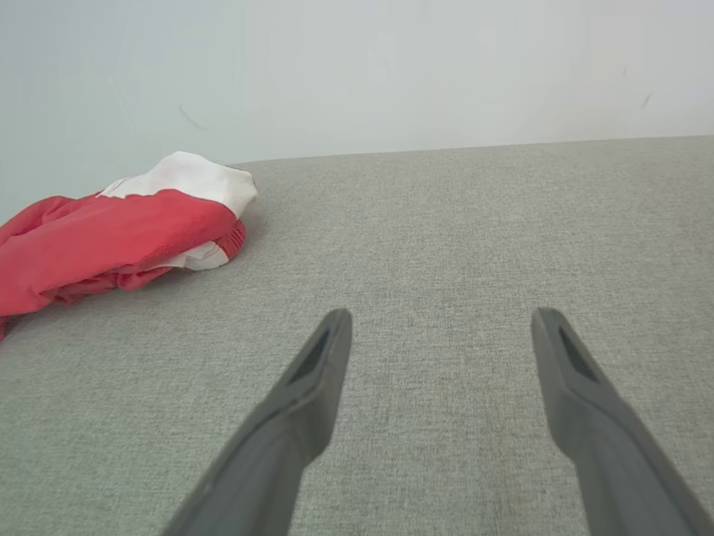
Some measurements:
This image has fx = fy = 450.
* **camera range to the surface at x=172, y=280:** 311 millimetres
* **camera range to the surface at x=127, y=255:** 275 millimetres
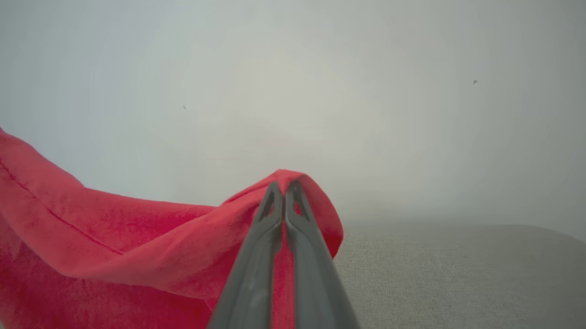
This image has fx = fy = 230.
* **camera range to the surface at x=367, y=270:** 311 millimetres
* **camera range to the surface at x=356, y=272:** 311 millimetres
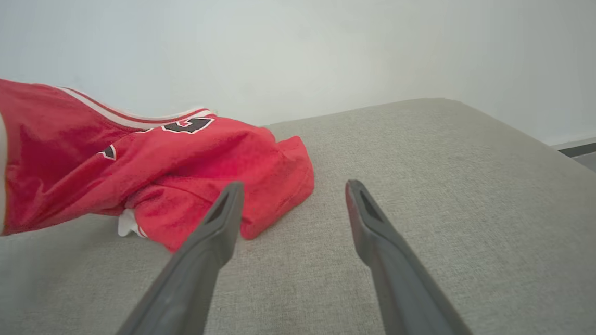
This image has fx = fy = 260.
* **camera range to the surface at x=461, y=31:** 564 millimetres
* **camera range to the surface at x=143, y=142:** 217 millimetres
